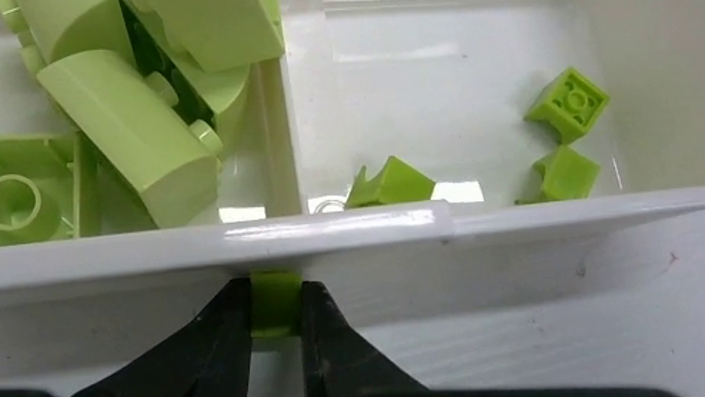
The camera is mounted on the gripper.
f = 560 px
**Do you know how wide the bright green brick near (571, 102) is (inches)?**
Around 0.7 inches across.

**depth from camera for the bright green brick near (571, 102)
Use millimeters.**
I'd estimate 168 millimeters.

